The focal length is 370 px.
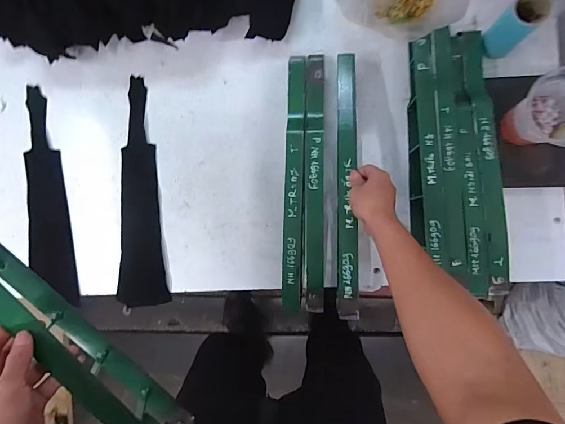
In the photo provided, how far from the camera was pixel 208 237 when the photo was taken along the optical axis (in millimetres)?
761

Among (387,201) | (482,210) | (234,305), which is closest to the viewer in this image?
(387,201)

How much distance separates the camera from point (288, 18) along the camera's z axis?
2.327 ft

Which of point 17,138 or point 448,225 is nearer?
point 448,225

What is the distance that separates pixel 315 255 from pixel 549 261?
419 mm

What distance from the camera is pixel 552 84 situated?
564mm

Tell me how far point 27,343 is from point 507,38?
2.775 ft

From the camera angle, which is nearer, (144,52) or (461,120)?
(461,120)

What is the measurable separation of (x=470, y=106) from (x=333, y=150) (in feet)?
0.805

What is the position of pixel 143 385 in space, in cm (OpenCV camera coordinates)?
(-19.8, 24.8, 52.3)

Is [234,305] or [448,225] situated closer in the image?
[448,225]

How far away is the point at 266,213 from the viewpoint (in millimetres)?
750

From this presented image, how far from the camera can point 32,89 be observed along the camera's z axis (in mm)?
782

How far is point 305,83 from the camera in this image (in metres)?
0.702

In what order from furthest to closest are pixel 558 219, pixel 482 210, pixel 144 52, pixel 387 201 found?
pixel 144 52 > pixel 558 219 > pixel 482 210 > pixel 387 201

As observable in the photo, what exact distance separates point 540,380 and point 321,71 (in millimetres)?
1422

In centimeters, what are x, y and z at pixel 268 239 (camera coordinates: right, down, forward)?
(-2.8, 5.7, 74.7)

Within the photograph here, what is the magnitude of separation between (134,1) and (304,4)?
31.6 centimetres

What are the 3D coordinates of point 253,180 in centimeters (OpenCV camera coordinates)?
(-6.0, -6.4, 75.5)

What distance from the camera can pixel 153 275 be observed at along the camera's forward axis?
0.769 meters

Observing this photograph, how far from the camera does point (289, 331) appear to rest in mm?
1345

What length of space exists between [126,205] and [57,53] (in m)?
0.345

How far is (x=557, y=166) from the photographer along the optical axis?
65.9 centimetres
